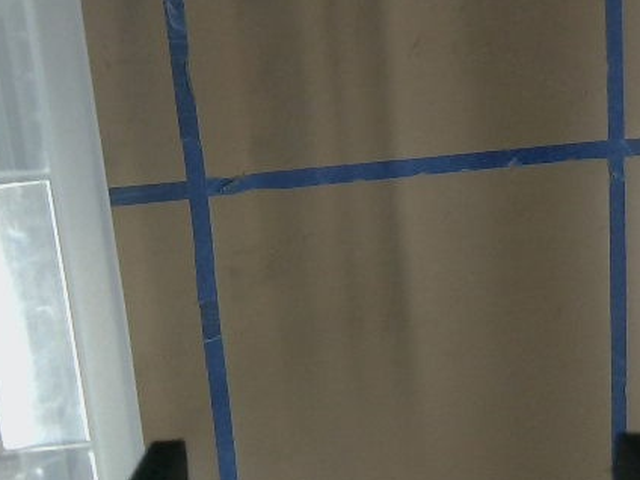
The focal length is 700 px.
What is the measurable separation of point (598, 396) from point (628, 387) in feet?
0.065

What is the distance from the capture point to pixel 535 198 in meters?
0.396

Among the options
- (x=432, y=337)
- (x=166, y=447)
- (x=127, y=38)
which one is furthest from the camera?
(x=432, y=337)

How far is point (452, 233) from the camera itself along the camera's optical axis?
39.6cm

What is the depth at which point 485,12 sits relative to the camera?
37.1cm

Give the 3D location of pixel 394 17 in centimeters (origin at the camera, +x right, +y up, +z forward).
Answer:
(4.0, 11.9, 36.7)

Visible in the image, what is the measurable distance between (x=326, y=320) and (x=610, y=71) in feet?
0.698

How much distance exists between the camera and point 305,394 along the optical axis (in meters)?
0.407

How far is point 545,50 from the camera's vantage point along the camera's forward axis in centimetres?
37.9

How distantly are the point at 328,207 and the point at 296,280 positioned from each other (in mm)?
44

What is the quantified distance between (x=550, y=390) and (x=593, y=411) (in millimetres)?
33

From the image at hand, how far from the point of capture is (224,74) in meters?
0.364

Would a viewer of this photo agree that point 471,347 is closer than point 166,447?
No

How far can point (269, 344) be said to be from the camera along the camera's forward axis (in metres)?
0.398

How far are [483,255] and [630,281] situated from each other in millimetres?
93

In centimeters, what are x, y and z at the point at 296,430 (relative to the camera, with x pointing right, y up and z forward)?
(-1.3, -10.9, 41.1)

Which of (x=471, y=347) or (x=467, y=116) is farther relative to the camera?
(x=471, y=347)

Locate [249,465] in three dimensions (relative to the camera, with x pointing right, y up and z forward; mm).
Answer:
(-40, -129, 412)

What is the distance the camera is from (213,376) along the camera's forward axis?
398 millimetres

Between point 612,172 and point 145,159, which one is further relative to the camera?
point 612,172

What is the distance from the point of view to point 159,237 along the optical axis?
379 millimetres

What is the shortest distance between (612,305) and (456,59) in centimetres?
17.4

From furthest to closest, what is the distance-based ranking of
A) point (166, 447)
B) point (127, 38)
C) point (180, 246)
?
point (180, 246) > point (127, 38) > point (166, 447)
